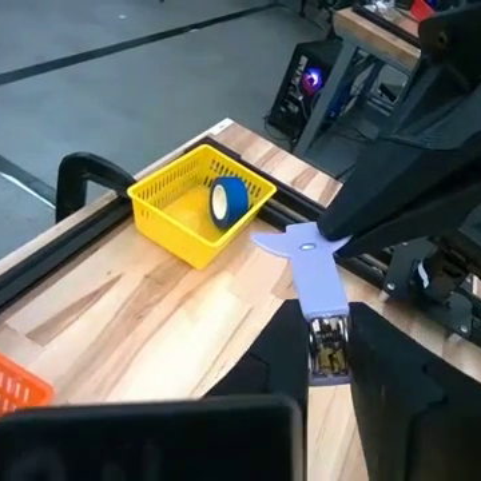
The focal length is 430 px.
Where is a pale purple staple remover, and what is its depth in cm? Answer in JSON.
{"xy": [299, 245], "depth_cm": 12.5}
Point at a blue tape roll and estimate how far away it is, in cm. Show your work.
Pixel: (229, 189)
Edge pixels: (210, 203), (247, 203)
Apparent size = 247 - 210 = 37 px
Real size: about 4.6 cm
Distance from the camera = focal length * real size / apparent size = 430 * 4.6 / 37 = 53.5 cm
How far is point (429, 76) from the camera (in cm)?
13.9
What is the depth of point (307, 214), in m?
0.608
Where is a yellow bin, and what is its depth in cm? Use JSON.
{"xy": [169, 194], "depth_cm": 52.0}
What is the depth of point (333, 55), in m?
2.310
